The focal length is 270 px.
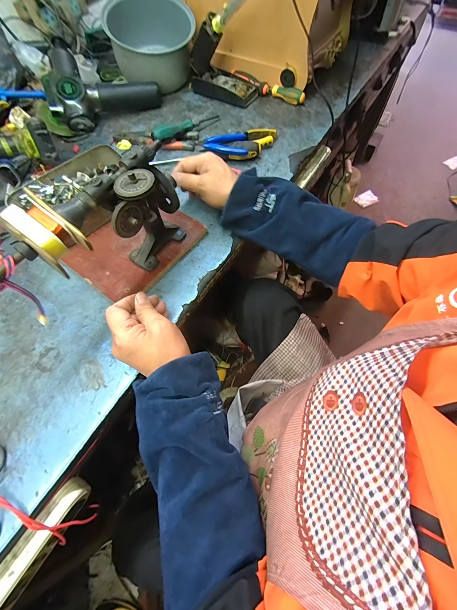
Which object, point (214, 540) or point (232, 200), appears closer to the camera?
point (214, 540)

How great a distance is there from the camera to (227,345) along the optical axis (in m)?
1.173

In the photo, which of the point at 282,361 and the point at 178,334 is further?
the point at 282,361

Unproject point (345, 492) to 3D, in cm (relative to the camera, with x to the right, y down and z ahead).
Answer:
(8.1, 12.9, 18.4)

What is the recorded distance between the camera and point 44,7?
2.158 ft

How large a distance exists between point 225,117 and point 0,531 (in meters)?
0.827

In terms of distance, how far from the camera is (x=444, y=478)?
13.0 cm

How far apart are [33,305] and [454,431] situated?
20.91 inches

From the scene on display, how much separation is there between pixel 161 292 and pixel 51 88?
0.568 m

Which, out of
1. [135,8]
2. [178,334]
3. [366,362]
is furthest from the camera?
[135,8]

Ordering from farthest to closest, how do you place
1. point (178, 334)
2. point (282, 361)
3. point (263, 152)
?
point (263, 152) → point (282, 361) → point (178, 334)

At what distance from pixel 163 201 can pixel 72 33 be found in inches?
28.74

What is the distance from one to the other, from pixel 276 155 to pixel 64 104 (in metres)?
0.482

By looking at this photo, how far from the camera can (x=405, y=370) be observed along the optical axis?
0.576 ft

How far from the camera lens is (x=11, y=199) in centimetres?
42.8

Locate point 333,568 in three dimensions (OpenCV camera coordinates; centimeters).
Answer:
(6.5, 16.3, 16.6)

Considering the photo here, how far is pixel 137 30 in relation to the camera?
0.734m

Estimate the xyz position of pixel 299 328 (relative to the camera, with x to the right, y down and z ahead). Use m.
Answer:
(0.139, 0.045, 0.522)

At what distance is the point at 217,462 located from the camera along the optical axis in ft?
0.930

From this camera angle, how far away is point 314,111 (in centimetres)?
64.6

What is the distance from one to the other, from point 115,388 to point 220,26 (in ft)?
2.512

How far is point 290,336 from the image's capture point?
1.675ft
